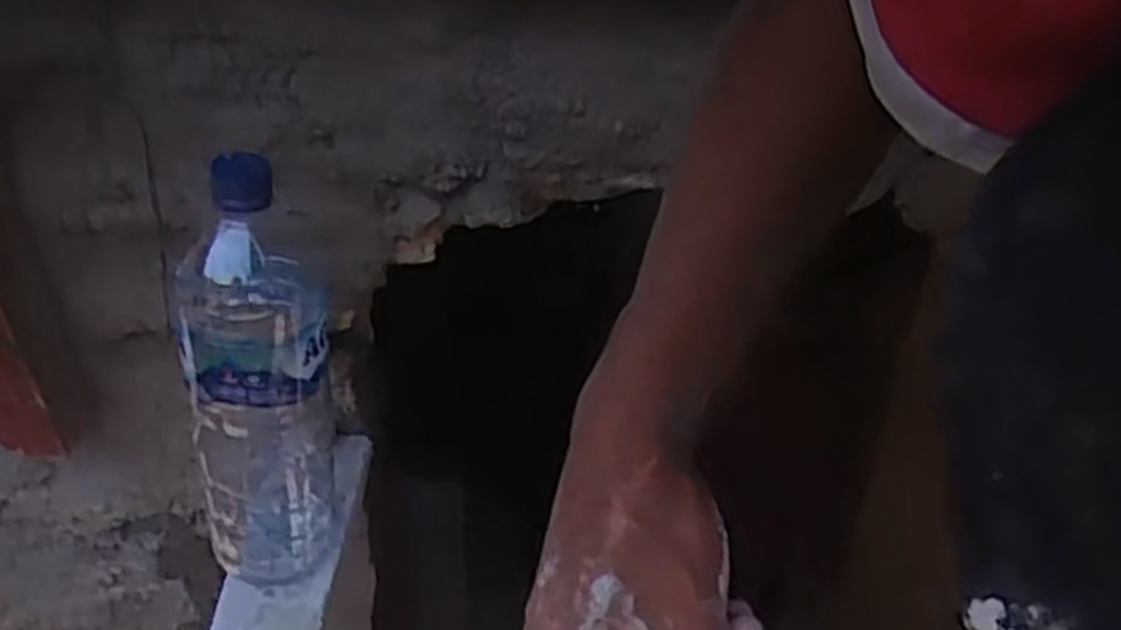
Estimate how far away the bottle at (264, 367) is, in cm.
63.1
